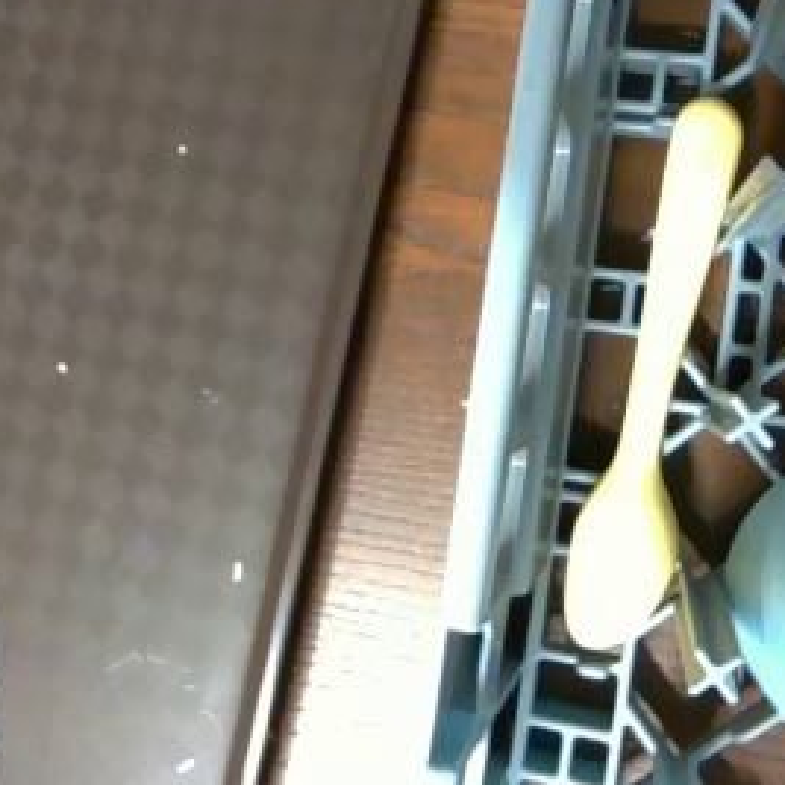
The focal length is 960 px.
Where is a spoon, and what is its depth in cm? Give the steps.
Location: (618, 571)
Endpoints: (608, 648), (699, 97)
Apparent size = √((699 - 608)² + (648 - 97)²) = 558 px
Physical size ≈ 15.8 cm
Depth = focal length × physical size / apparent size = 960 × 15.8 / 558 = 27.2 cm
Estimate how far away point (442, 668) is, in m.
0.205
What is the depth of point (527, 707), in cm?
28.3
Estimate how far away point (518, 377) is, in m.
0.209
